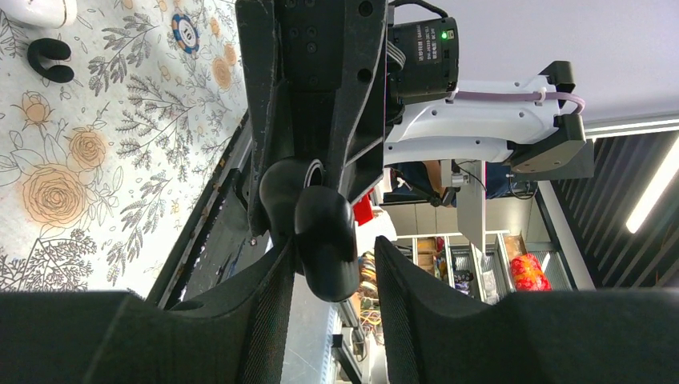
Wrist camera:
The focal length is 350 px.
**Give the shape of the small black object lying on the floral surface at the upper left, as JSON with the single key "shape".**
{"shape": "C-shaped"}

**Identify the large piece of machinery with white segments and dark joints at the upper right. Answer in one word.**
Robot

**Seen from the camera, which is farther off, pixel <38, 96> or pixel <284, 237>?**
pixel <38, 96>

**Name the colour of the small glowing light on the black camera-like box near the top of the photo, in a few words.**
Bright green

